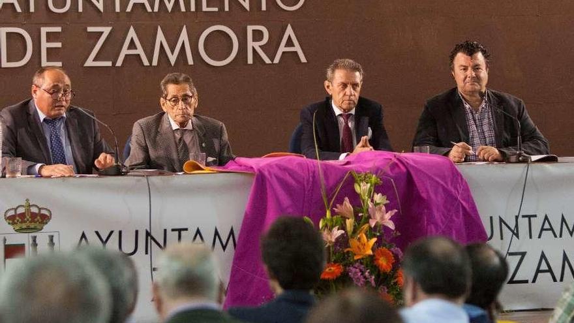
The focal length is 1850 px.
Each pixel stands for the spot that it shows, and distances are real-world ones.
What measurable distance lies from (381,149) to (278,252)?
5705mm

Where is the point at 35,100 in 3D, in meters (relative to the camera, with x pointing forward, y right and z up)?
(9.69, -1.32, 0.32)

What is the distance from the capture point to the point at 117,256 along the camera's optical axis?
3350 mm

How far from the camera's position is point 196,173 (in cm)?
795

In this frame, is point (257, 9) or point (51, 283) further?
point (257, 9)

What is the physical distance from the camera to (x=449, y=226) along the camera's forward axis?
7785mm

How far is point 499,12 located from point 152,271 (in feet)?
19.8

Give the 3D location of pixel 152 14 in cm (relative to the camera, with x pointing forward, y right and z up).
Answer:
(1253, -91, 99)

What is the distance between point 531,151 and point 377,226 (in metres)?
2.57

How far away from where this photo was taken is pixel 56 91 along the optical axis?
9.61 m

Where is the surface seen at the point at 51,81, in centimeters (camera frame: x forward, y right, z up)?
(960, -122, 41)

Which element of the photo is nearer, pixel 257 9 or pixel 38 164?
pixel 38 164

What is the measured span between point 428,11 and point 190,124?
3.52 m

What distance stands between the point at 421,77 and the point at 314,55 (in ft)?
2.59

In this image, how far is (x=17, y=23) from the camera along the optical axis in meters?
12.3

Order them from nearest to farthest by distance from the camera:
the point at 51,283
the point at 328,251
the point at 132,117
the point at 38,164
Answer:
1. the point at 51,283
2. the point at 328,251
3. the point at 38,164
4. the point at 132,117

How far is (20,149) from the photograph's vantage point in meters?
9.42

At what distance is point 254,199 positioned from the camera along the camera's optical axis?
24.9 ft

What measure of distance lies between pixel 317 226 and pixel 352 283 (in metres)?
0.41

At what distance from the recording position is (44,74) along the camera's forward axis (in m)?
9.67

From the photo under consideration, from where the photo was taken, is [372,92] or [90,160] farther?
[372,92]

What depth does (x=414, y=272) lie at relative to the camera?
152 inches

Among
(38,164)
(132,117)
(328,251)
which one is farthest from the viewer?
(132,117)
